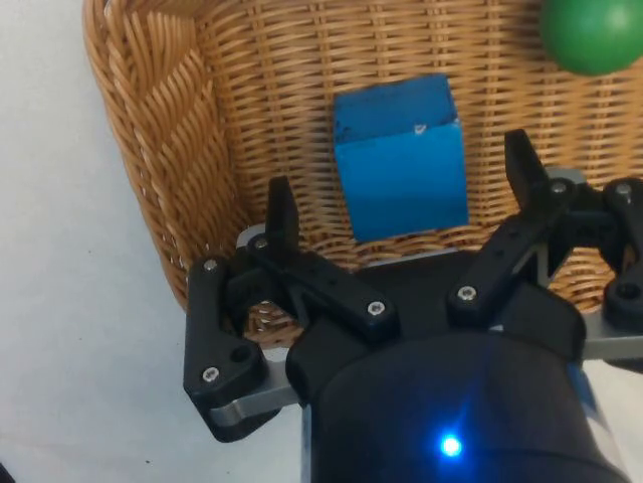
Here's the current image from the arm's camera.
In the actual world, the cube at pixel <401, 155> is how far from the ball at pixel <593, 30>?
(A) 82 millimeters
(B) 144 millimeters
A
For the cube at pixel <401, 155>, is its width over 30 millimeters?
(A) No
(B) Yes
B
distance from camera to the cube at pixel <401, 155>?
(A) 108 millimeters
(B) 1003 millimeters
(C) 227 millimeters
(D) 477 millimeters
C
